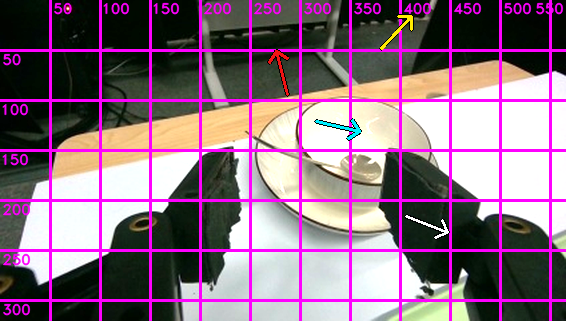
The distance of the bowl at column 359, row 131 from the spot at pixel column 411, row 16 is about 257.8 cm.
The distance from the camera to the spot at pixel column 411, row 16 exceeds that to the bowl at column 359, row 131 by 208.2 cm.
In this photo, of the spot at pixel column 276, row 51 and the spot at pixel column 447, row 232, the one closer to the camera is the spot at pixel column 447, row 232.
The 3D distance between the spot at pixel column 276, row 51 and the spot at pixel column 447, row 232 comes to 201.3 cm.
